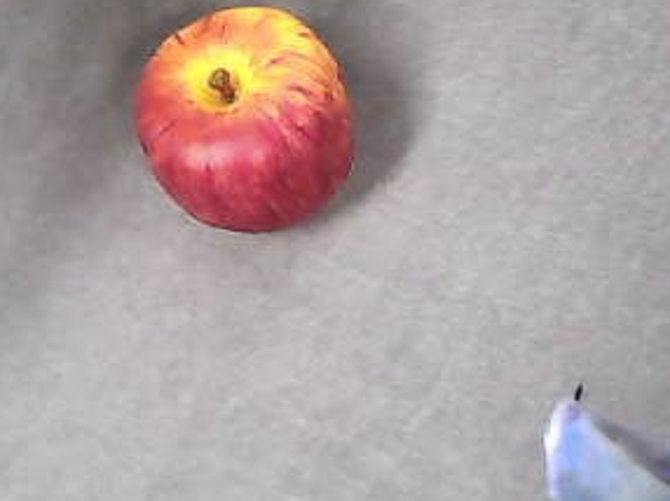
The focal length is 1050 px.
Relative to the camera, the apple at column 242, row 101 sits at a depth of 32.6 cm.
Edge to edge, the apple at column 242, row 101 spans 6.6 cm.
